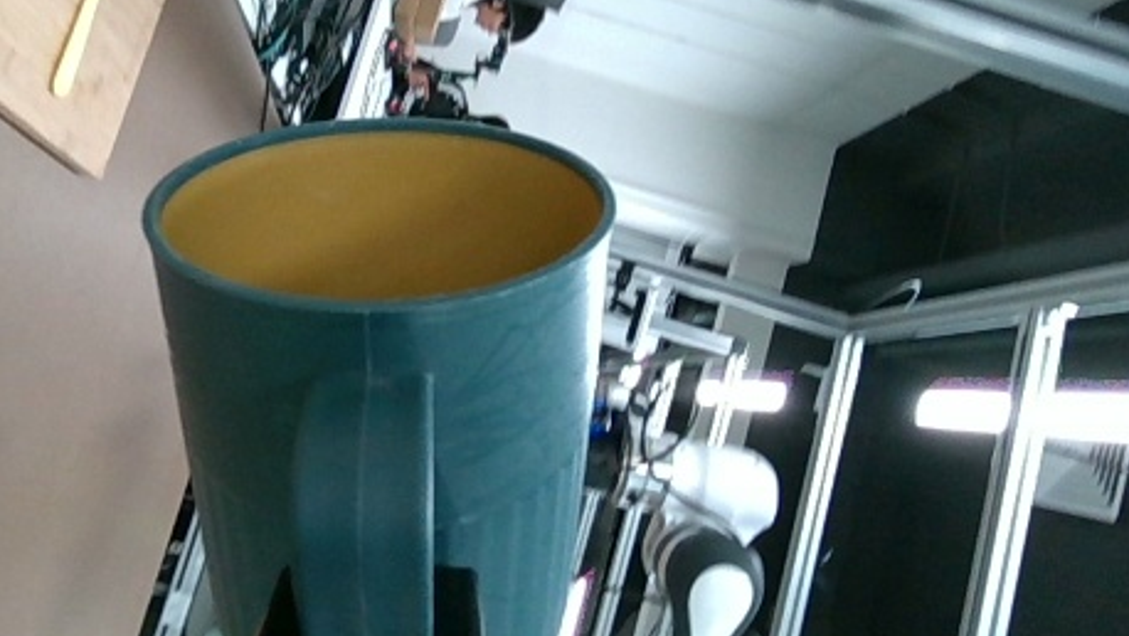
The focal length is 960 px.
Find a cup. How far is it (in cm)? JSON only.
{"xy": [425, 457], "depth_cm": 12.0}
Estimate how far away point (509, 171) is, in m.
0.186
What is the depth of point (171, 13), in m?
0.953
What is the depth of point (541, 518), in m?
0.153
